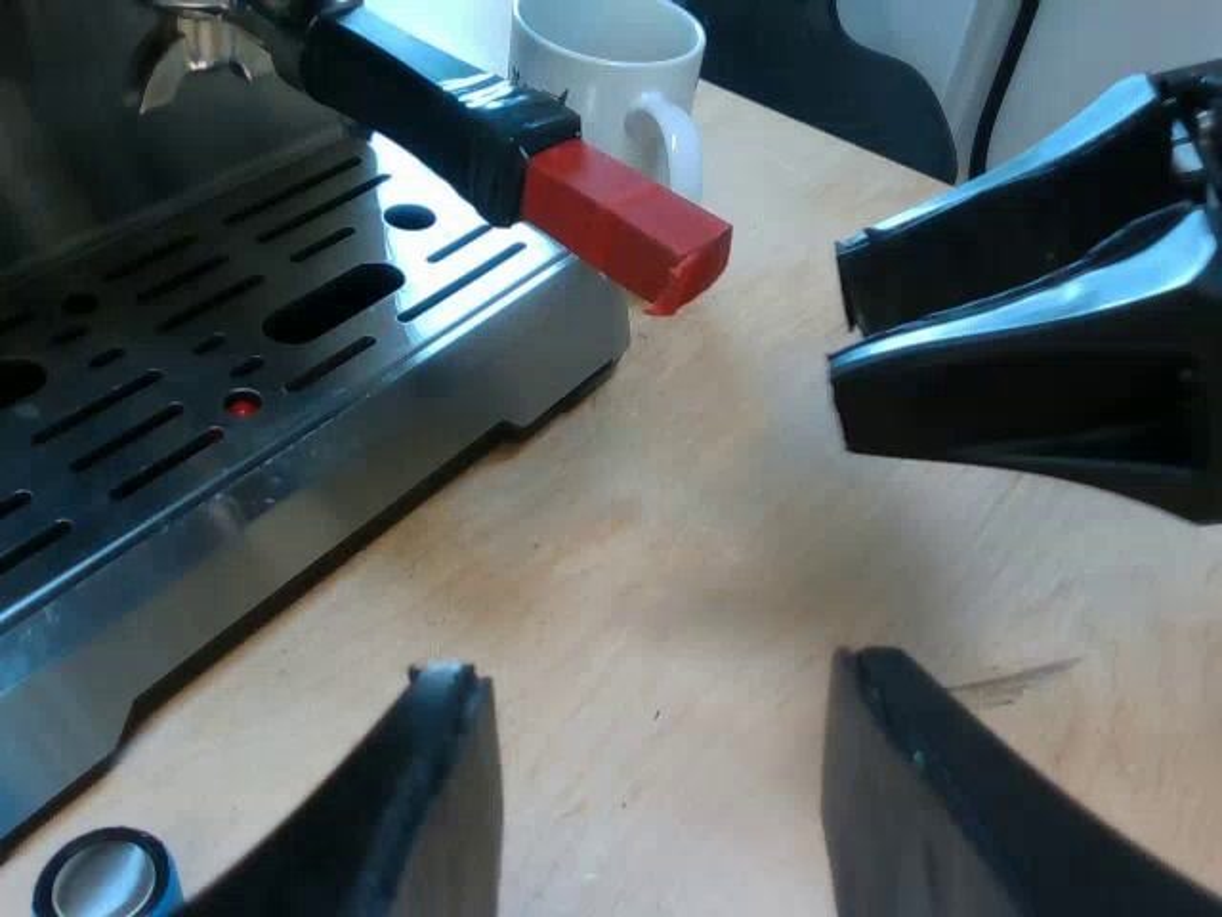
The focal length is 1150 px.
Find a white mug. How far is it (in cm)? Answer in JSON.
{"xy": [611, 77], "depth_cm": 45.5}
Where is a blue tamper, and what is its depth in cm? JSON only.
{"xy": [105, 879], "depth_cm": 21.7}
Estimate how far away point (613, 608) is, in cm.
37.6
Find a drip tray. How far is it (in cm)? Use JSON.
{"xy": [230, 363], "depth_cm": 34.7}
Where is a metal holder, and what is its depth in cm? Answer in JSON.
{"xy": [201, 58], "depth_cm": 32.8}
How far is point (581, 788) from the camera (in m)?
0.33
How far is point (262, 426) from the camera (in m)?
0.33
